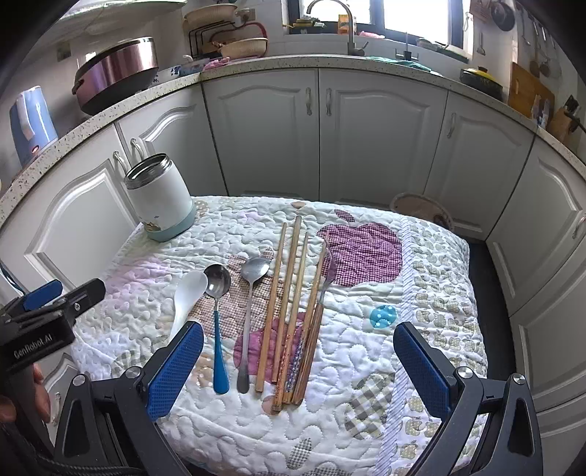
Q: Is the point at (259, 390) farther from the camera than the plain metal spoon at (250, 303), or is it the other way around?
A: The plain metal spoon at (250, 303)
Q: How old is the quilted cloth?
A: I can't tell the cloth's age from a photo.
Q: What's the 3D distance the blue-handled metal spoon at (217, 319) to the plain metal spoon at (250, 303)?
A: 0.04 m
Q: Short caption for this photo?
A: Robot gripper above kitchen utensils on a quilt
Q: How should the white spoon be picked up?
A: Grip it gently by its handle
